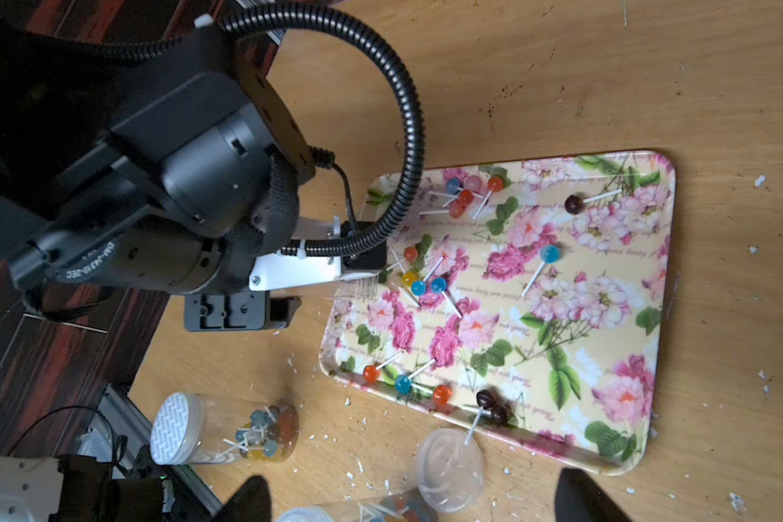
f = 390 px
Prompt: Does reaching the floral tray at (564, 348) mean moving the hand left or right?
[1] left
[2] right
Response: 2

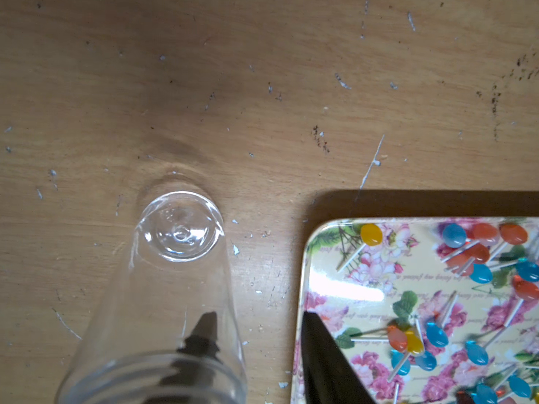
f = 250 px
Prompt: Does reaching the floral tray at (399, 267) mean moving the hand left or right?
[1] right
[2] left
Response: 1

